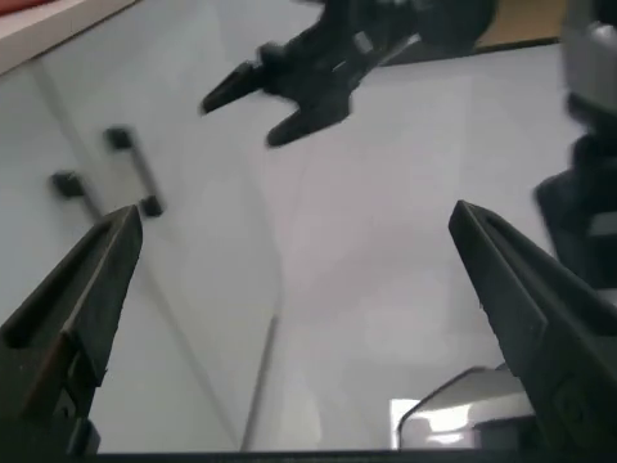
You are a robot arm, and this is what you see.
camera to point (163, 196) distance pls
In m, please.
0.489
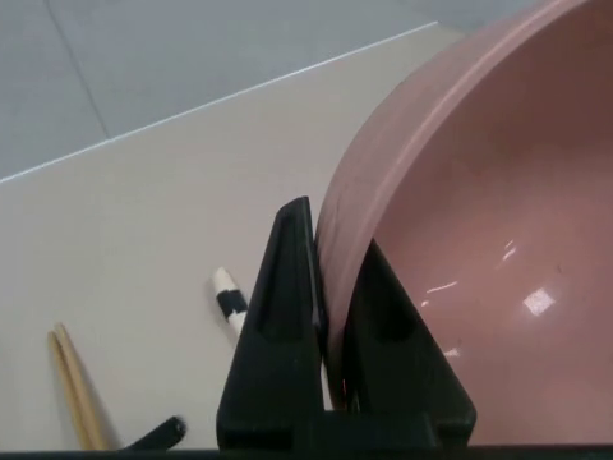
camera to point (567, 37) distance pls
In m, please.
0.106
